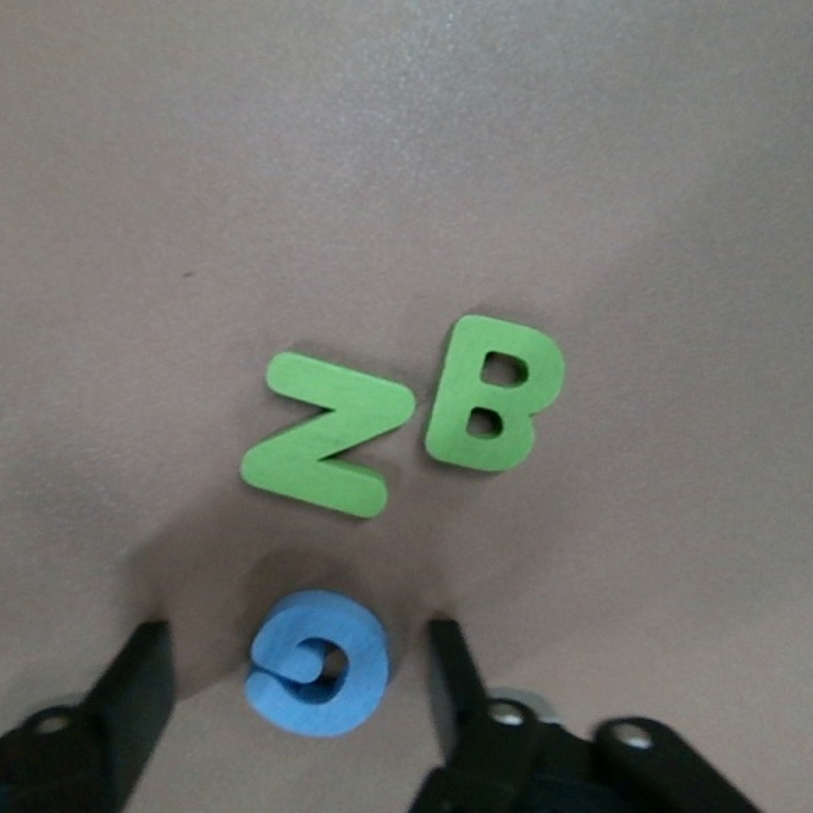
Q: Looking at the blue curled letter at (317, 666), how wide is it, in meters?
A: ~0.030 meters.
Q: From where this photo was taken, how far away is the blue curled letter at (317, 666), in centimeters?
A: ~14.3 centimeters.
